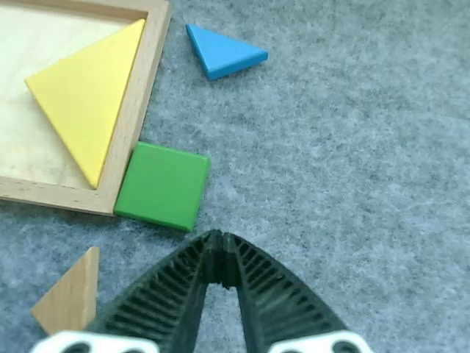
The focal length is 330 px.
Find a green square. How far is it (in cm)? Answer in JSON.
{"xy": [163, 184], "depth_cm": 15.1}
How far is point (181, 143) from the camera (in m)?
0.17
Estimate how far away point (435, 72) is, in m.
0.19
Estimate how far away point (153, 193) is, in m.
0.15
